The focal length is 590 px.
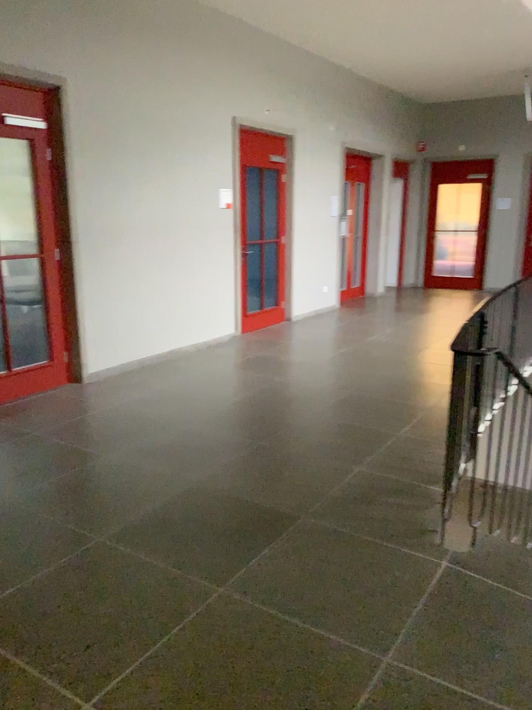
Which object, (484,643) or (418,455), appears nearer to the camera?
(484,643)

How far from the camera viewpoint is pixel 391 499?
3080 millimetres

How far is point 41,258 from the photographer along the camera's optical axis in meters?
4.69

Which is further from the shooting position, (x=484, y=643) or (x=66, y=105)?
(x=66, y=105)

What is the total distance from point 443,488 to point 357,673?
1129 mm

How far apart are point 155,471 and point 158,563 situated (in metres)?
0.93

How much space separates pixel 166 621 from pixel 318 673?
58 centimetres

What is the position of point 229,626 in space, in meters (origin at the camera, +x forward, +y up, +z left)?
(2.11, -1.00, 0.12)

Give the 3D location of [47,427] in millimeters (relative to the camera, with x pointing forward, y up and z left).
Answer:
(4051, -550, 1499)

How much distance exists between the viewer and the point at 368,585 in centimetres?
236

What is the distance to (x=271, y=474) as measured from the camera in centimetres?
337

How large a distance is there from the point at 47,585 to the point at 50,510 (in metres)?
0.64

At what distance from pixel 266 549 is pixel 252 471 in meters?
0.82

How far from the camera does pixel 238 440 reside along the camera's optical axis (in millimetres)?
3850

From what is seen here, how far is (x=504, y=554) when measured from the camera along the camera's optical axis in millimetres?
2570

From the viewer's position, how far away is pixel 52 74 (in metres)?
4.52

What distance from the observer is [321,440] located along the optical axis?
3.86 metres

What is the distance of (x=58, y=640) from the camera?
2.03 meters

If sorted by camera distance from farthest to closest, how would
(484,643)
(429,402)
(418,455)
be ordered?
(429,402) > (418,455) > (484,643)

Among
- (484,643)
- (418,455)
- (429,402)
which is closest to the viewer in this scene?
(484,643)

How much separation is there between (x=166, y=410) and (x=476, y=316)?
2.35m

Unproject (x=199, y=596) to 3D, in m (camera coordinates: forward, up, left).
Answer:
(2.27, -0.96, 0.25)

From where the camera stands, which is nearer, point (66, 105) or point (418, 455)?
point (418, 455)
